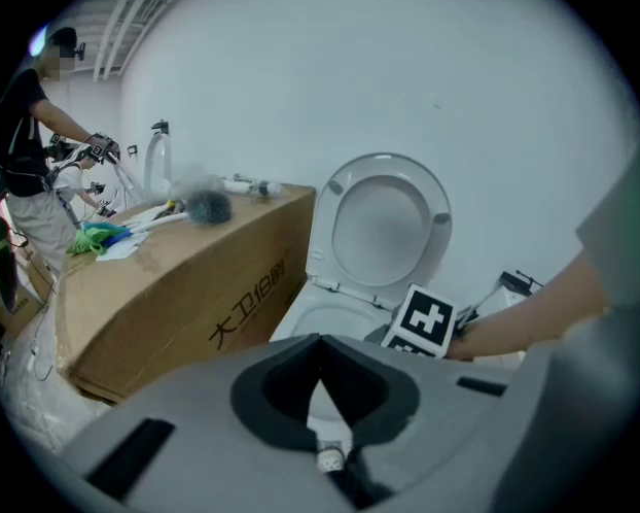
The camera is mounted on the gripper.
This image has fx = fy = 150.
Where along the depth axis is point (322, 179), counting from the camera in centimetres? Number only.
59.1

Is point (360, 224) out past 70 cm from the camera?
No.

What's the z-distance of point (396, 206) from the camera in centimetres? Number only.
34.7

